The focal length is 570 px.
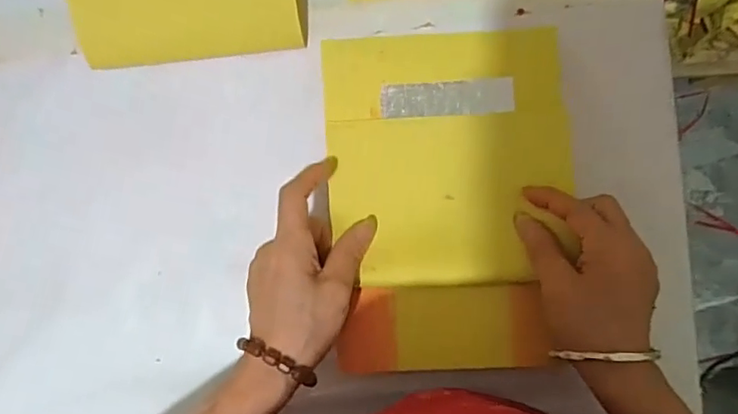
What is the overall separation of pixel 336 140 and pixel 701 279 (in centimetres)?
116.9

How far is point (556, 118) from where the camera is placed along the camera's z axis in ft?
1.247

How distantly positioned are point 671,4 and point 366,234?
0.820 m

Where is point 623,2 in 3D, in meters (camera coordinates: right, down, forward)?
(0.182, -0.146, 0.411)

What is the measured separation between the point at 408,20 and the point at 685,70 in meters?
1.007

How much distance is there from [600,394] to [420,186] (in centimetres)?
16.7

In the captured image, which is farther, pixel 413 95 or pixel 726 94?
pixel 726 94

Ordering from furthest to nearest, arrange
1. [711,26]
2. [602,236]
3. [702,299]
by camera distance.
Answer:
[702,299]
[711,26]
[602,236]

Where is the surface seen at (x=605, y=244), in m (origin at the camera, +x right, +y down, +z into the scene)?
(0.138, 0.022, 0.335)

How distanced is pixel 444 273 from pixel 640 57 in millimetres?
213

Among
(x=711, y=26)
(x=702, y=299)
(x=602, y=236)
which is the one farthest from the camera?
(x=702, y=299)

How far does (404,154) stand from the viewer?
39.4 centimetres

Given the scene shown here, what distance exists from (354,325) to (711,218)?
1.164 metres

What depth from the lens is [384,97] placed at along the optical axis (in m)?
0.398

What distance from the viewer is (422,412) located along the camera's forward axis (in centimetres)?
30.0

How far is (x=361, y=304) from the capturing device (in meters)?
0.383

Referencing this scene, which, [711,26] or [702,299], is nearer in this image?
[711,26]

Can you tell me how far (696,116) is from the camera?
4.209 feet

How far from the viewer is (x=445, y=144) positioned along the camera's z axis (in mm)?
392

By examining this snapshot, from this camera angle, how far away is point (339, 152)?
0.394 m

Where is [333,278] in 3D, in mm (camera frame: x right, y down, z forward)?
(-22, 43, 345)

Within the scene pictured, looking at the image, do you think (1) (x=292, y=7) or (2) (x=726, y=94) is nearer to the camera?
(1) (x=292, y=7)

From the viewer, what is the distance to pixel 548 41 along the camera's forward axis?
39.4cm
